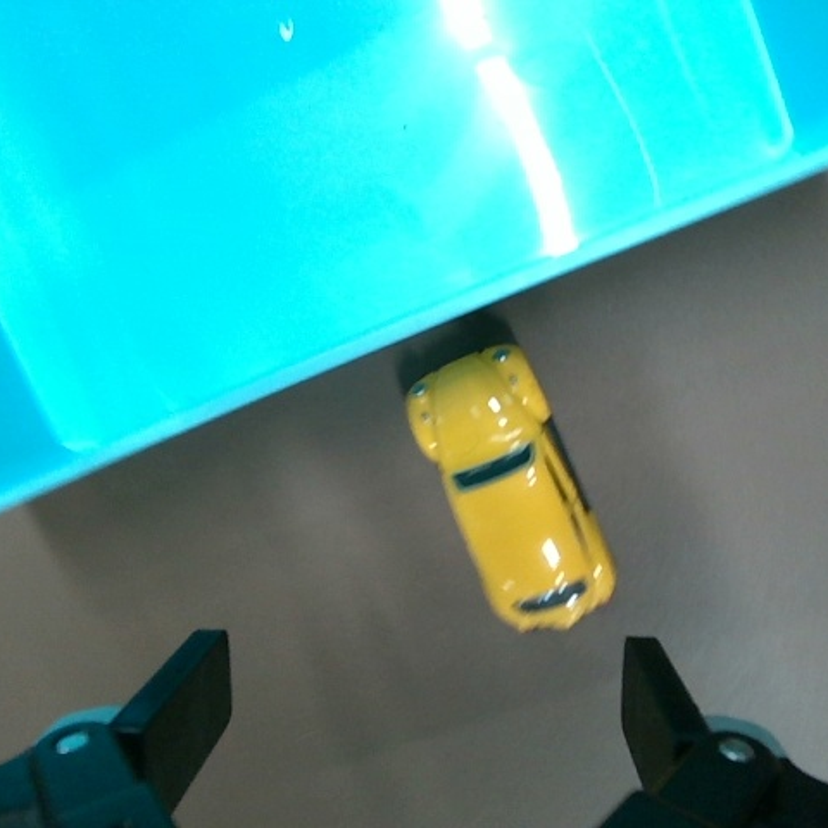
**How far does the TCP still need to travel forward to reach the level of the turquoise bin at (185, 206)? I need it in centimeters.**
10.0 cm

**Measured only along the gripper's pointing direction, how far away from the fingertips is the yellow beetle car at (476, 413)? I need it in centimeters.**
7.2 cm

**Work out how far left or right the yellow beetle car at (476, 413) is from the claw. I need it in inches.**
Right by 0.5 in

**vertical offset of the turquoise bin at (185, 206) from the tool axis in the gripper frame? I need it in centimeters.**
Up by 13.6 cm

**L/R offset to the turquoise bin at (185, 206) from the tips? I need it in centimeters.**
Left by 9.7 cm

